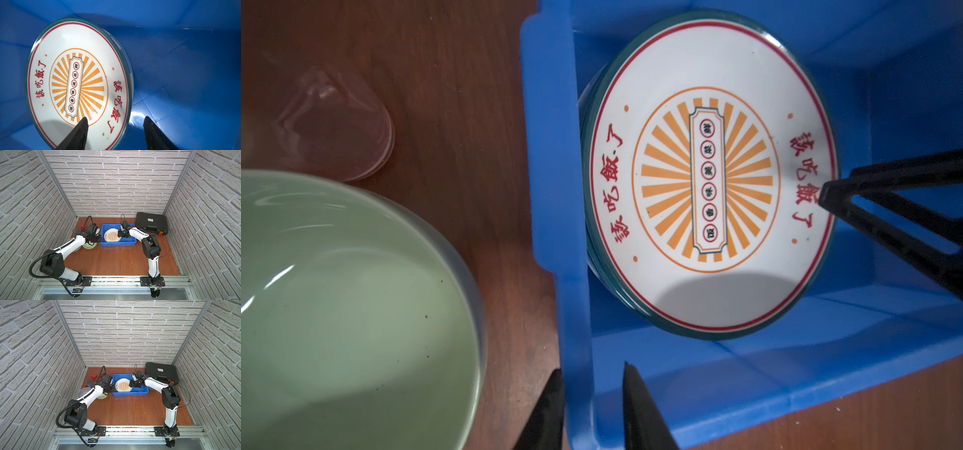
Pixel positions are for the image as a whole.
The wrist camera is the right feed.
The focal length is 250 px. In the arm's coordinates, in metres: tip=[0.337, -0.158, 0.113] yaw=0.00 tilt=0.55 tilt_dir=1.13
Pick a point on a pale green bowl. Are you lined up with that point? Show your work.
Pale green bowl: at (339, 292)
Going straight down, the gripper lands at: (592, 377)
Offset right in the image ≈ -0.137 m
Offset up in the image ≈ 0.020 m
Image right, in the arm's axes = (cos(yaw), sin(yaw)) = (cos(0.00), sin(0.00)) = (1.000, 0.000)
Image up, in the arm's axes = (-sin(yaw), cos(yaw)) = (0.000, 1.000)
Move = offset right * image right + offset up * image up = -0.137 * (1.000, 0.000) + 0.020 * (0.000, 1.000) = (-0.137, 0.020) m
Goal = tip + move = (0.337, -0.158) + (-0.137, 0.020) = (0.200, -0.138) m
Length of the move = sqrt((-0.137)^2 + 0.020^2) = 0.138 m
Lined up (within 0.02 m)? 0.138 >= 0.02, so no
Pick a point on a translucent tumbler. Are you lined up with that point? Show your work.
Translucent tumbler: at (334, 125)
Going straight down, the gripper lands at: (592, 377)
Offset right in the image ≈ -0.140 m
Offset up in the image ≈ 0.117 m
Image right, in the arm's axes = (cos(yaw), sin(yaw)) = (cos(0.00), sin(0.00)) = (1.000, 0.000)
Image up, in the arm's axes = (-sin(yaw), cos(yaw)) = (0.000, 1.000)
Move = offset right * image right + offset up * image up = -0.140 * (1.000, 0.000) + 0.117 * (0.000, 1.000) = (-0.140, 0.117) m
Goal = tip + move = (0.337, -0.158) + (-0.140, 0.117) = (0.197, -0.041) m
Length of the move = sqrt((-0.140)^2 + 0.117^2) = 0.182 m
Lined up (within 0.02 m)? 0.182 >= 0.02, so no
